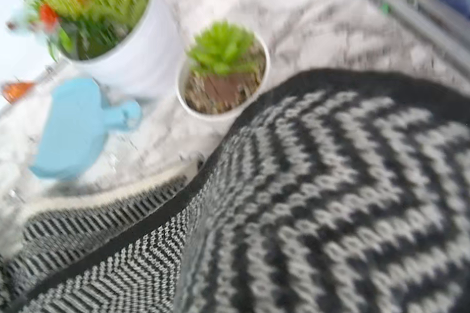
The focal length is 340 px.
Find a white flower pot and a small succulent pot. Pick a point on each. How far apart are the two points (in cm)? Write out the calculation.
White flower pot: at (136, 68), depth: about 37.2 cm
Small succulent pot: at (221, 81), depth: about 31.7 cm
Gap in the image plane: about 9.1 cm
Depth gap = 37.2 - 31.7 = 5.5 cm
Straight-line distance = sqrt(gap in the image plane^2 + depth gap^2) = sqrt(9.1^2 + 5.5^2) = 10.6 cm
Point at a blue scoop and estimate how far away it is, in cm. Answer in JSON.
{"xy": [79, 119], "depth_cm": 49.1}
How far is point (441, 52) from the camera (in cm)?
33.3
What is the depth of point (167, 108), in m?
0.44
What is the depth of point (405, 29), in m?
0.34
